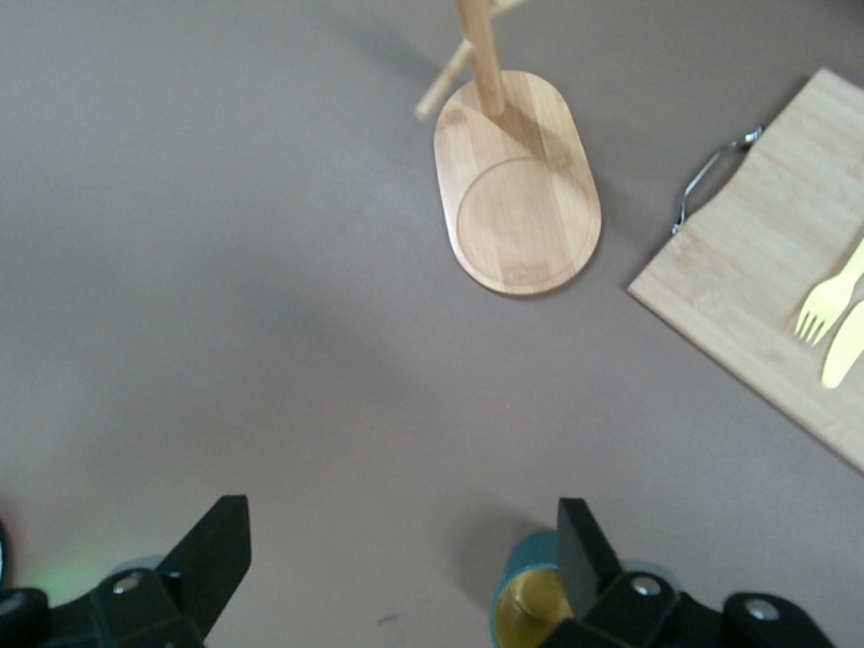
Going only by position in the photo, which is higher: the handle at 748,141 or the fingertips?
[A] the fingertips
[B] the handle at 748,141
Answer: B
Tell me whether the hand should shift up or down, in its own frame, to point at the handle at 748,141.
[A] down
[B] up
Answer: B
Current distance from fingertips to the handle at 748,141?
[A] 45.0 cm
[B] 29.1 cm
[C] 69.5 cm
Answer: A
